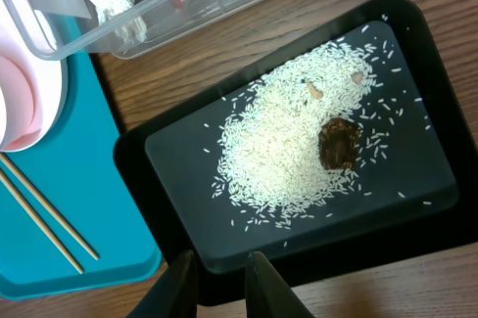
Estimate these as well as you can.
Operator: How long is the brown scrap seen at column 338, row 135, measured along its longest visible side?
Robot: approximately 43 mm
Operator: To pick up the black tray, how wide is it across?
Robot: approximately 269 mm
Operator: Estimate the distance that separates the brown scrap seen at column 338, row 135 and the black tray seen at column 382, row 230.
Robot: approximately 95 mm
Operator: Tell me how far into the scene the brown scrap seen at column 338, row 135 sits, measured from the camera.
Robot: approximately 263 mm
